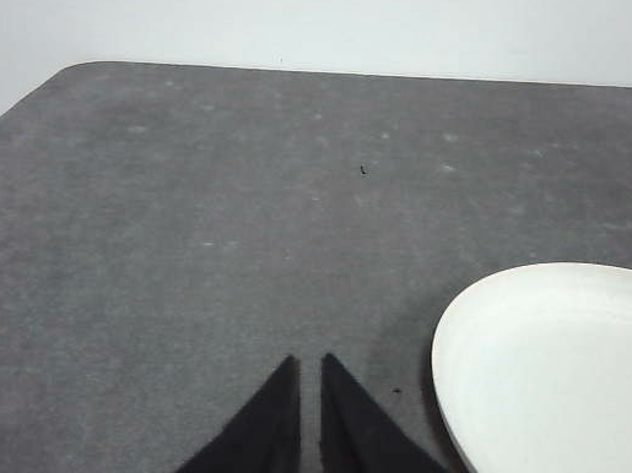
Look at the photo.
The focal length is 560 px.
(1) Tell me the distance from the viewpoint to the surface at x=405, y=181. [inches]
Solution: 18.3 inches
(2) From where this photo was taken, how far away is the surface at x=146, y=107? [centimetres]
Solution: 57.3 centimetres
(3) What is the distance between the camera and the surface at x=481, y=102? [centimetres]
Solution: 64.5 centimetres
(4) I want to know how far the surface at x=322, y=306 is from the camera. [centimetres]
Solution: 32.3 centimetres
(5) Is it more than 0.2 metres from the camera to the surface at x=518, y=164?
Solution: Yes
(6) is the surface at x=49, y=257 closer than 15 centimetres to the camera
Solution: No
